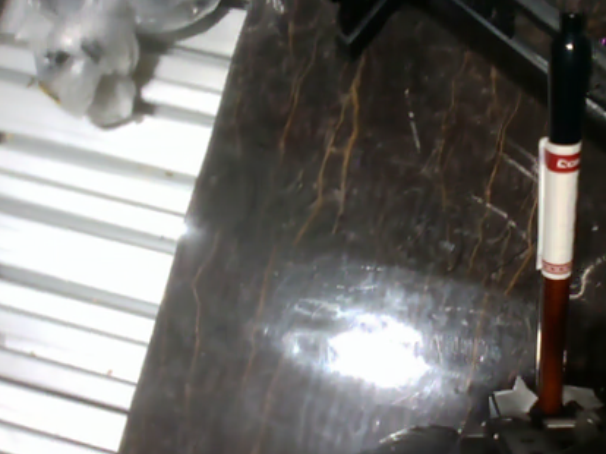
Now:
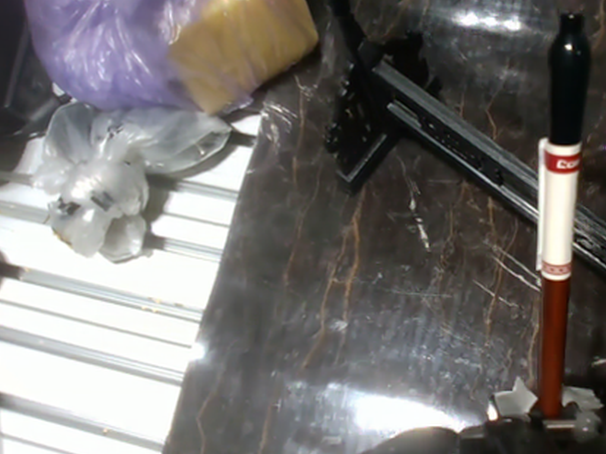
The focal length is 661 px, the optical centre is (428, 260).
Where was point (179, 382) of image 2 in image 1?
[172, 251]
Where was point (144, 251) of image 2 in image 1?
[134, 116]
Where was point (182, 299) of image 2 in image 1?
[174, 166]
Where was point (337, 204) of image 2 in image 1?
[335, 70]
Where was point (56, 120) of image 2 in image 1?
out of view
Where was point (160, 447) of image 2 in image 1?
[153, 314]
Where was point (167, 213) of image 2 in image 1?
[158, 77]
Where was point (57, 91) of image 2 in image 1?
out of view
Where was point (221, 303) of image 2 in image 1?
[215, 171]
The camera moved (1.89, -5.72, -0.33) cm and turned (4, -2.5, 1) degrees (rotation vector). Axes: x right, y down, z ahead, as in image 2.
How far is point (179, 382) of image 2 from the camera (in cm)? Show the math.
Same point in image 1: (172, 251)
Lens distortion: small
Corrected for the turn = (172, 251) rotated by (-4, 2.5, -1) degrees = (205, 301)
Disparity in y = 301 - 382 = -81 px
Pixels from centre = 301 - 260 = 41 px
Depth = (focal length * move down - pixels from centre * move ahead) / disparity = (661 * (-5.72) - 41 * (-0.33)) / (-81) = (-3780.92 - (-13.53)) / (-81) = -3767.39 / (-81) = 46.5 cm
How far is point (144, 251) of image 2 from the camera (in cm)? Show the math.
Same point in image 1: (134, 116)
Lens distortion: small
Corrected for the turn = (134, 116) rotated by (-4, 2.5, -1) degrees = (169, 171)
Disparity in y = 171 - 251 = -80 px
Pixels from centre = 171 - 260 = -89 px
Depth = (focal length * move down - pixels from centre * move ahead) / disparity = (661 * (-5.72) - (-89) * (-0.33)) / (-80) = (-3780.92 - 29.37) / (-80) = -3810.29 / (-80) = 47.6 cm
